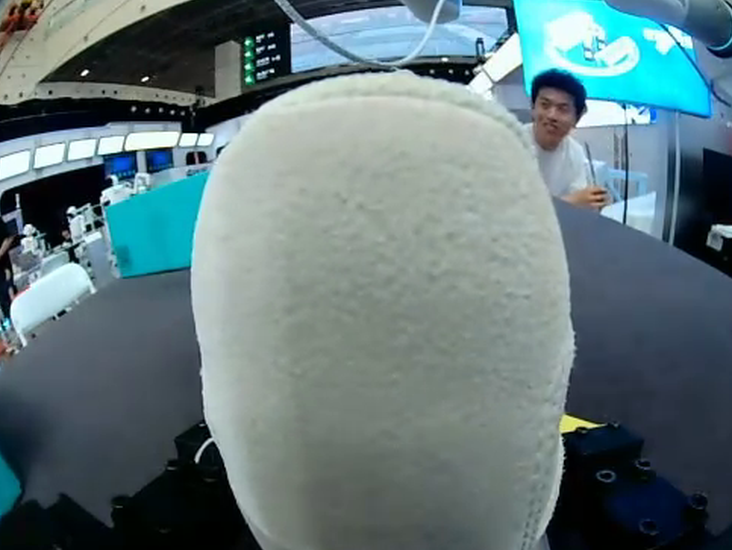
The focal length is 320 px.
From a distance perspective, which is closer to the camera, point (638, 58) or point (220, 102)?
point (638, 58)

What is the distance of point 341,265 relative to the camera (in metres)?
0.040

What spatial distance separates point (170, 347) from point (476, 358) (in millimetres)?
269

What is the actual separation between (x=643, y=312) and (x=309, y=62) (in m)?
7.002

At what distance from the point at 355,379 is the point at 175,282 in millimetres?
455

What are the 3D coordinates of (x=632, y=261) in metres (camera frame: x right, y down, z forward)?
(0.305, -0.019, 0.276)

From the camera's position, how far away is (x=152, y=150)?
507.8cm

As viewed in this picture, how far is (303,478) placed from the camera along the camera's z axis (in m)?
0.041

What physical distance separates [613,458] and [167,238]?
0.561 metres

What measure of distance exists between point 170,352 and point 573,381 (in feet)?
0.939

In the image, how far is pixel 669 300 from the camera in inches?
7.34

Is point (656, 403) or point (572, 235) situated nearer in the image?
point (656, 403)

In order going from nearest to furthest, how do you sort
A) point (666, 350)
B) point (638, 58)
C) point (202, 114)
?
point (666, 350) < point (638, 58) < point (202, 114)

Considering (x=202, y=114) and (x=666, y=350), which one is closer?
(x=666, y=350)

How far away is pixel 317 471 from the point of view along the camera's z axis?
1.61 inches

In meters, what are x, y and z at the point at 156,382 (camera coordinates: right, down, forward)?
(-0.153, 0.074, 0.185)

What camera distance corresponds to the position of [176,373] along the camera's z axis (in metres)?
0.195

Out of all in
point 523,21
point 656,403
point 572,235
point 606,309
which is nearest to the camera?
point 656,403

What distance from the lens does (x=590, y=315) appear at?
0.195 meters

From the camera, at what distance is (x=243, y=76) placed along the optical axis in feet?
18.847

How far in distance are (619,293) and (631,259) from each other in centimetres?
11.7

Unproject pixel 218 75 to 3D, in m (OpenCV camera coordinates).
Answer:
(-3.522, -4.516, 5.734)

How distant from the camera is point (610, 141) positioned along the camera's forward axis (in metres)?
2.588
